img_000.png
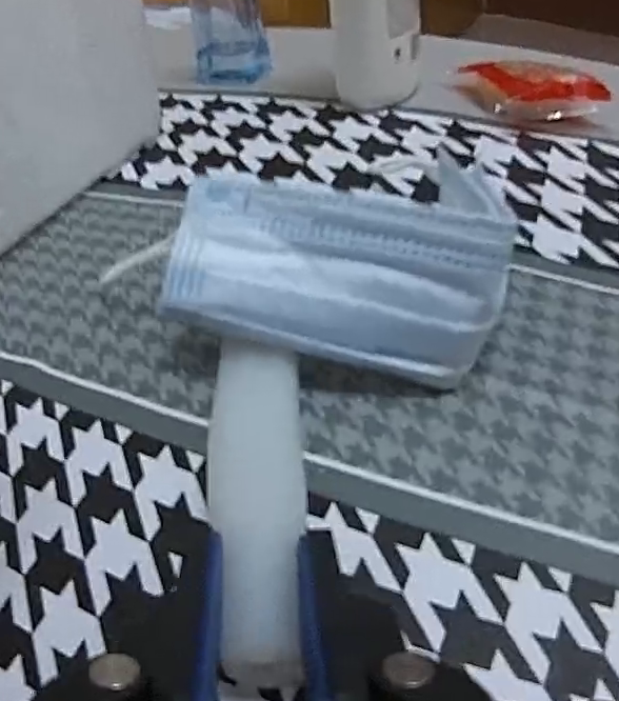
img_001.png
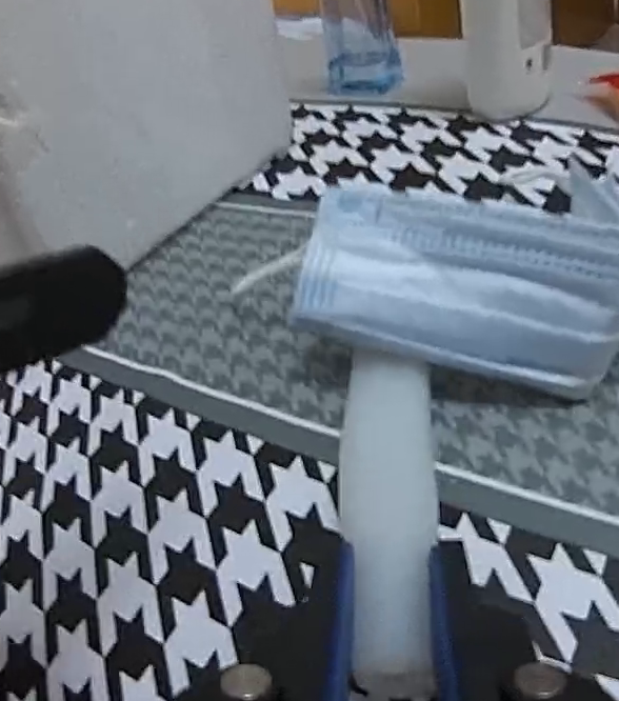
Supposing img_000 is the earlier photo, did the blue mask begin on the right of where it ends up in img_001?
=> no
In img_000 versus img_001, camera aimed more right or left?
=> right
